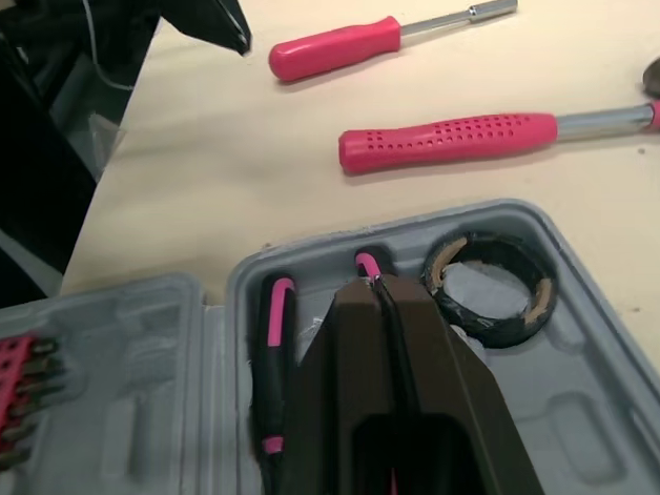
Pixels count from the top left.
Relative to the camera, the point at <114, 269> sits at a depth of 20.1 cm.
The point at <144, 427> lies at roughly 13.9 cm from the camera.
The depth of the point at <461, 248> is 16.1 cm.
